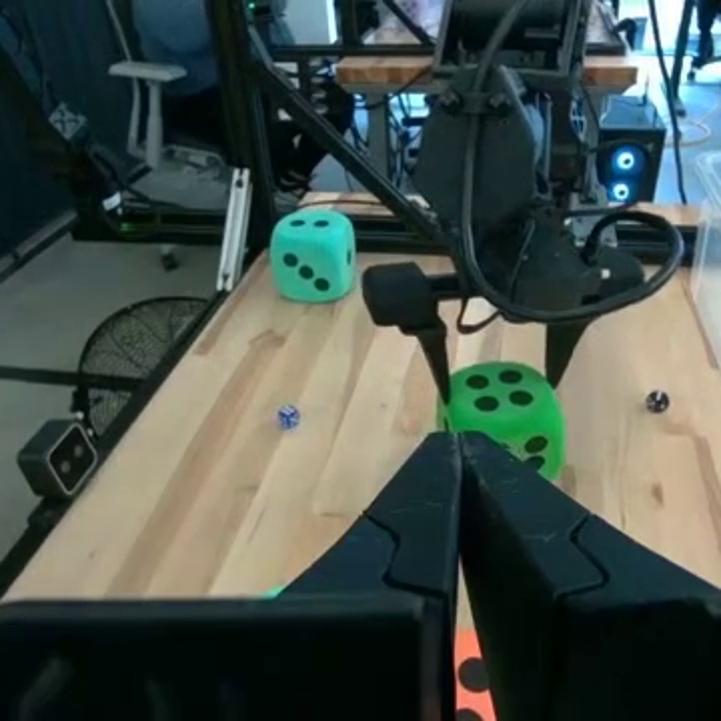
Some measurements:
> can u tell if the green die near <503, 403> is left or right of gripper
Hmm, right.
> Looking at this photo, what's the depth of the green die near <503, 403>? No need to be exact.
Its depth is about 445 millimetres.
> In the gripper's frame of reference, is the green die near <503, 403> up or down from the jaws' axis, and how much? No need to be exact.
The gripper should go 133 millimetres down.
